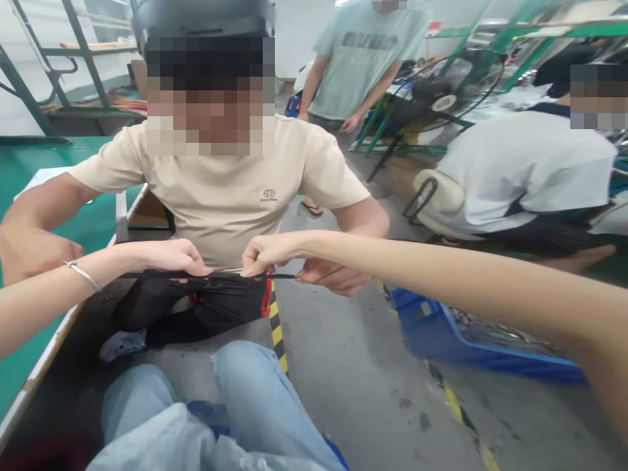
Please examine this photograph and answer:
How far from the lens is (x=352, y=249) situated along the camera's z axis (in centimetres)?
27.0

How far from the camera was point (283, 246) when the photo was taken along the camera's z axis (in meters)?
0.294

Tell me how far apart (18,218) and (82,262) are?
19.9 centimetres

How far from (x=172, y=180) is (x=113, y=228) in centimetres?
27.7

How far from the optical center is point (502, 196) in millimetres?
1319

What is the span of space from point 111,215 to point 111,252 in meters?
0.558

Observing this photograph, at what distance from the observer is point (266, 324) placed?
1.226 meters

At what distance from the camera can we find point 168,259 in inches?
8.88

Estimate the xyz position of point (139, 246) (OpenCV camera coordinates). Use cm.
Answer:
(-17.1, 1.6, 19.9)

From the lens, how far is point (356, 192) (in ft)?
2.007

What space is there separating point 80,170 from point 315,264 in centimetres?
53.1

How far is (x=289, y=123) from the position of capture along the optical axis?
52.0cm

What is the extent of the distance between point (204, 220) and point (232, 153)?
8.41 inches

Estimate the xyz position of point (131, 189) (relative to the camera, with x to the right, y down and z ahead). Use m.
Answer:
(-0.561, -0.200, 0.618)

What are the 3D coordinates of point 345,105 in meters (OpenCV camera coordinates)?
(0.172, -1.048, 1.606)

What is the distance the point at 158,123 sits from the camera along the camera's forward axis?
38.9 centimetres

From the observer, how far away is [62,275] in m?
0.140
